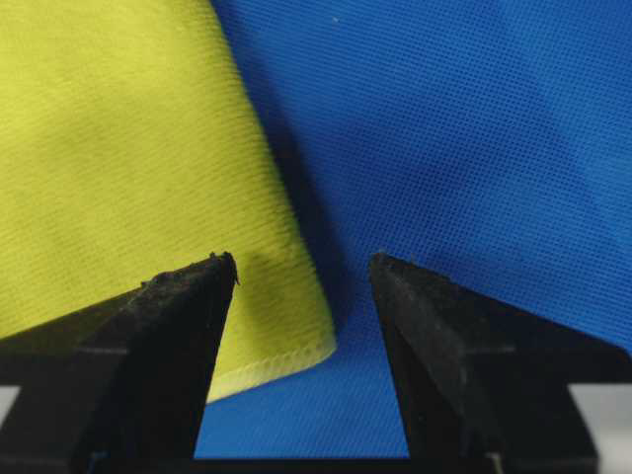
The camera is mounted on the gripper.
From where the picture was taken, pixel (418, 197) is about 19.4cm away.
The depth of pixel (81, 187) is 18.5cm.
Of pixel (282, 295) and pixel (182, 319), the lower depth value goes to pixel (182, 319).
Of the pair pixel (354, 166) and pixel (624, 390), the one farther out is pixel (354, 166).
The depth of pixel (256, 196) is 18.4cm.
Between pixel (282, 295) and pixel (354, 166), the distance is 4.6cm.
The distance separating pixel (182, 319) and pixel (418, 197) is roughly 10.2cm.
